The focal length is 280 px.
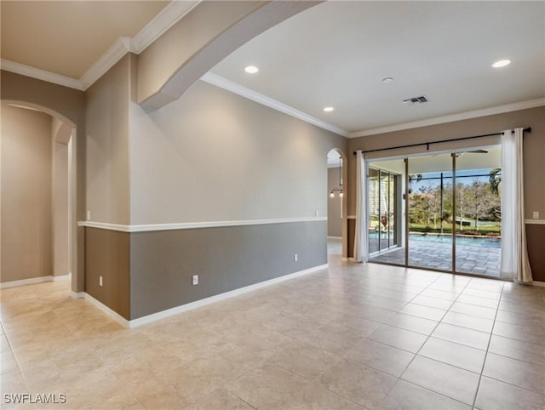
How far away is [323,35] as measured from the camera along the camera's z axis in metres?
2.94

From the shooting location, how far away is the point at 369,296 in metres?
4.14

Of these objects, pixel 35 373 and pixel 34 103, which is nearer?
pixel 35 373

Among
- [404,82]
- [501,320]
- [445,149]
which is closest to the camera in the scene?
[501,320]

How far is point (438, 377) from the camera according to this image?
2178 millimetres

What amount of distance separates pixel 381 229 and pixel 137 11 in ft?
23.4

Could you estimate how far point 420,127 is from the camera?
5930 mm

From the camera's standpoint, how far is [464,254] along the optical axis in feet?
19.3

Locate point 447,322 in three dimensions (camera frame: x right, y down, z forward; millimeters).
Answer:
(1987, 1339, 3191)

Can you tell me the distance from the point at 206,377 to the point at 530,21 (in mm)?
4347

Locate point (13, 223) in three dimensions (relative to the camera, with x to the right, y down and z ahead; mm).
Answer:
(-4246, 300, 4602)

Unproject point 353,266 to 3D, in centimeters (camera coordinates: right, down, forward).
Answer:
(180, 137, 623)

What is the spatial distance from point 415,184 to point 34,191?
7.42 meters

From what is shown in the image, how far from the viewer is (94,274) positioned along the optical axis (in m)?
3.81

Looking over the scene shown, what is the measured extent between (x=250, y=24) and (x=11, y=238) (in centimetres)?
517

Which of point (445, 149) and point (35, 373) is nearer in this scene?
point (35, 373)

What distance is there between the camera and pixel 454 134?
5535mm

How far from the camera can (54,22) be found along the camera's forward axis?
271cm

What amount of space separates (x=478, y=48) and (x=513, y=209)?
120 inches

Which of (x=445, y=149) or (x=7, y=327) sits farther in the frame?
(x=445, y=149)

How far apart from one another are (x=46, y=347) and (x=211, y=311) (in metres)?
1.62

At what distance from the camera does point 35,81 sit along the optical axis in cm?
362

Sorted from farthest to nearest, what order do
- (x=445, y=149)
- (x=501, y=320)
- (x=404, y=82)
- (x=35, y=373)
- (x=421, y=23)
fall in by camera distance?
(x=445, y=149)
(x=404, y=82)
(x=501, y=320)
(x=421, y=23)
(x=35, y=373)
